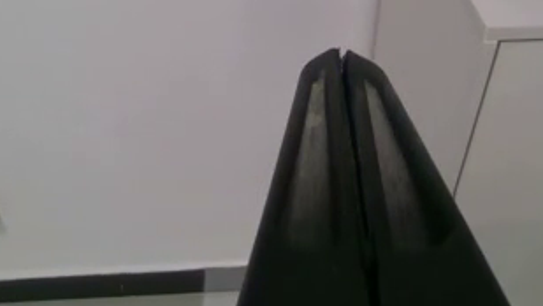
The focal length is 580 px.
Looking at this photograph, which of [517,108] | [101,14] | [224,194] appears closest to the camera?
[517,108]

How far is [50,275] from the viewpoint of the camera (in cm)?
103.6

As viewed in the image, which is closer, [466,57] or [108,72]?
[466,57]

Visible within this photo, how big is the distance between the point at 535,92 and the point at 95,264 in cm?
83.8

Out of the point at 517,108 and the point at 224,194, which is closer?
the point at 517,108

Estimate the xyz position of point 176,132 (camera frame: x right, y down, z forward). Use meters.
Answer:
(-0.134, -0.030, 0.806)

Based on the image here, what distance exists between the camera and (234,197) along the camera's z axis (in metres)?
0.917

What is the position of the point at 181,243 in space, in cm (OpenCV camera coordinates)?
(-15.4, 15.1, 99.9)

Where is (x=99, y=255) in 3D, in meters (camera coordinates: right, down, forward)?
(-0.296, 0.173, 1.008)

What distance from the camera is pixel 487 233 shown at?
0.508 meters

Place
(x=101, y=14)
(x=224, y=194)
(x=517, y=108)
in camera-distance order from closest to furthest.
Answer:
1. (x=517, y=108)
2. (x=101, y=14)
3. (x=224, y=194)

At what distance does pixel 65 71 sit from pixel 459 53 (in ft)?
1.649

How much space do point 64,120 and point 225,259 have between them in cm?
40.1

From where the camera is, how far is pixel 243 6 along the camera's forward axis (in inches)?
26.14

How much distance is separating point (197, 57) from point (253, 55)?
70 millimetres

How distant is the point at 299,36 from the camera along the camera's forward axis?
697 millimetres

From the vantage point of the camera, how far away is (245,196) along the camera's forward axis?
91.5cm

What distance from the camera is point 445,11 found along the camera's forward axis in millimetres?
427

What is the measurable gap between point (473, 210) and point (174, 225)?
1.933 feet

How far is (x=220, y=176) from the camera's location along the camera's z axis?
0.876 metres

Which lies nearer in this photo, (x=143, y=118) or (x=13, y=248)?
(x=143, y=118)

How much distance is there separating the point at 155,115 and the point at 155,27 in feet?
0.464

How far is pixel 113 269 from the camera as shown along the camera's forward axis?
104.1 centimetres
